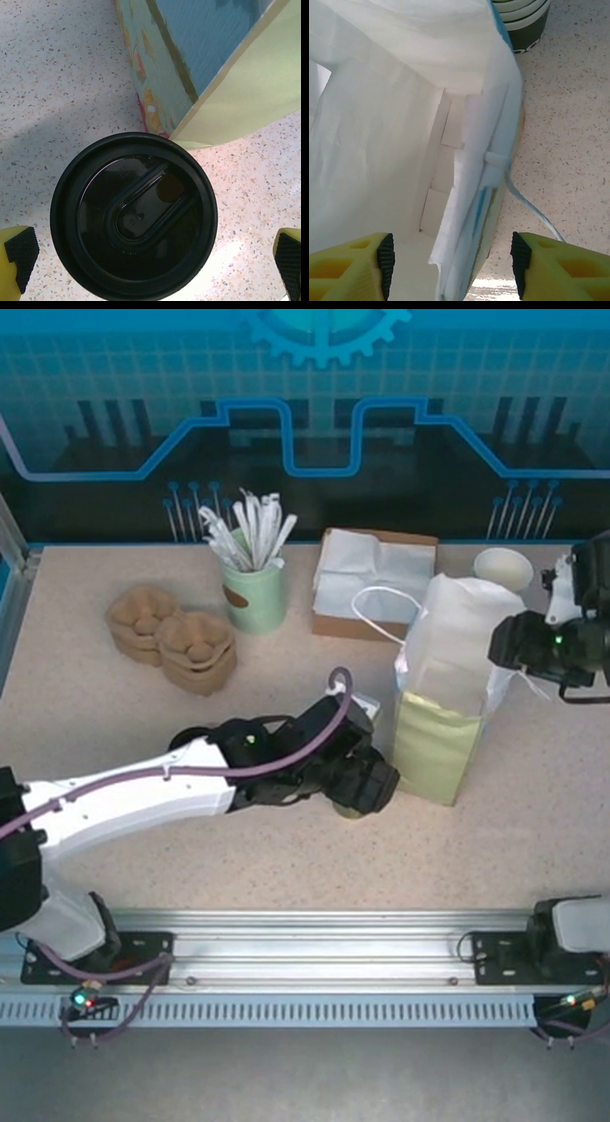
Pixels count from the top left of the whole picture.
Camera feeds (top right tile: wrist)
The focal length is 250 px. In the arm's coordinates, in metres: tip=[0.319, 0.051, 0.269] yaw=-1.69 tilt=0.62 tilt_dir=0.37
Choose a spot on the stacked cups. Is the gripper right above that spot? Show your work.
Stacked cups: pixel (526, 19)
Where the gripper would land: (464, 234)
Error right in the image ≈ 0.029 m
Error up in the image ≈ 0.178 m
Image right, in the arm's axes = (cos(yaw), sin(yaw)) = (cos(-1.69), sin(-1.69)) = (-0.119, -0.993)
Image up, in the arm's axes = (-sin(yaw), cos(yaw)) = (0.993, -0.119)
Move = error right * image right + error up * image up = 0.029 * (-0.119, -0.993) + 0.178 * (0.993, -0.119) = (0.173, -0.050) m
Goal = tip + move = (0.319, 0.051) + (0.173, -0.050) = (0.492, 0.001) m
Length of the move = sqrt(0.173^2 + (-0.050)^2) = 0.180 m
Lined up (within 0.02 m)? 0.180 >= 0.02, so no
